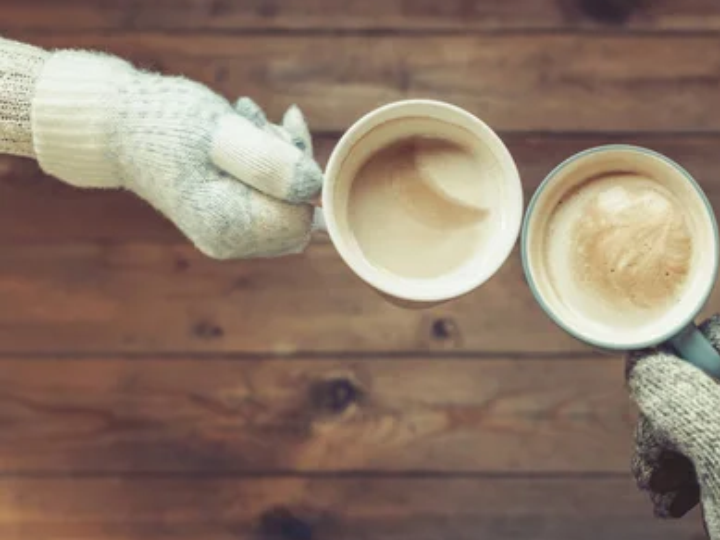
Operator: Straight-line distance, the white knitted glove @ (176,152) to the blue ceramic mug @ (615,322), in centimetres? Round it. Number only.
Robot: 22
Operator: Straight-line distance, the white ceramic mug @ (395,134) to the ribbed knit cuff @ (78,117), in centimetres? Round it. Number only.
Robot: 16
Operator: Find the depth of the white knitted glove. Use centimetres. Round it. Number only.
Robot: 78
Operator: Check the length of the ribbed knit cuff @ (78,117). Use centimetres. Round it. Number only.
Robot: 6
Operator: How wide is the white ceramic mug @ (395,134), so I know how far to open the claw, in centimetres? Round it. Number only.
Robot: 9
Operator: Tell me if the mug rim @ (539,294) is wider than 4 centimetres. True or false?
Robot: True
